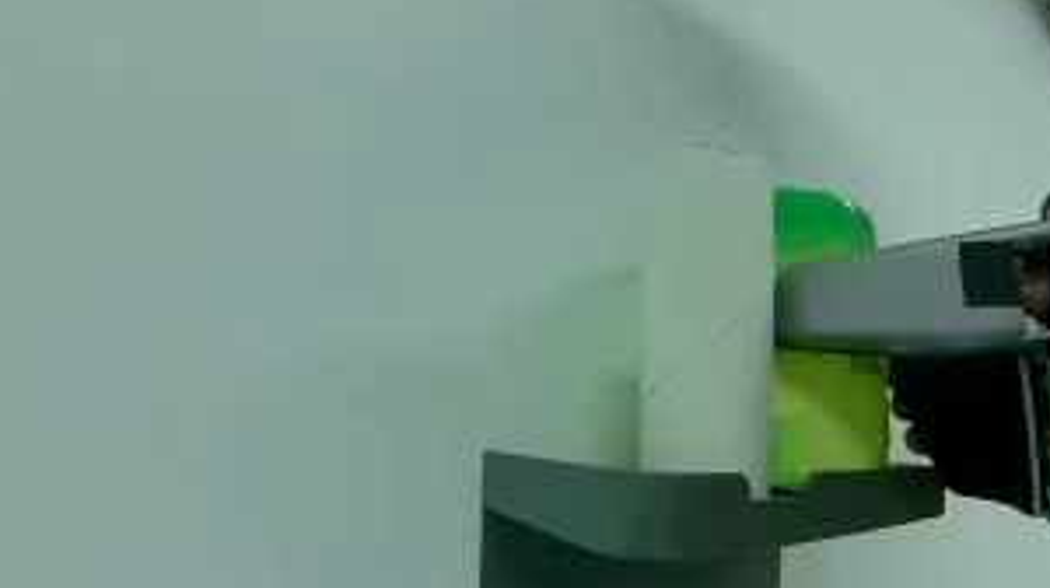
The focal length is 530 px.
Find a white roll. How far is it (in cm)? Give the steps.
Position in the image: (712, 264)
Edge pixels: (641, 318), (770, 320)
Size in pixels = √((770 − 641)² + (320 − 318)²) = 129 px
Physical size ≈ 3.6 cm
Distance from the camera = focal length × physical size / size in pixels = 530 × 3.6 / 129 = 14.8 cm
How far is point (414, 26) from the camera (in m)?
0.18
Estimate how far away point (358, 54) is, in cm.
17.3
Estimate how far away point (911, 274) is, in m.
0.14
